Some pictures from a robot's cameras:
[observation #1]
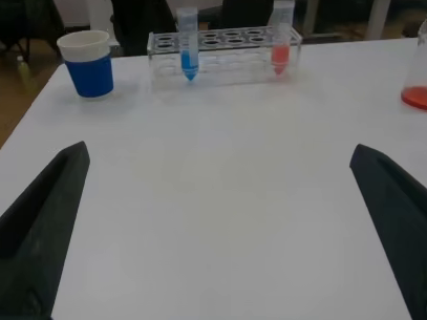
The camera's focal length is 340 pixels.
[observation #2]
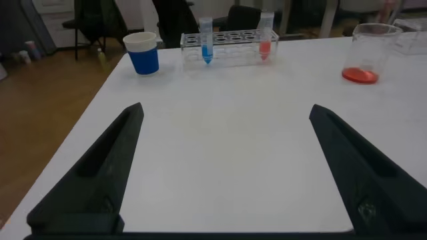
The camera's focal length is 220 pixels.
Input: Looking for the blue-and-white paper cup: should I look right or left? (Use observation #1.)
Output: left
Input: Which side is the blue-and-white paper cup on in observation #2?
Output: left
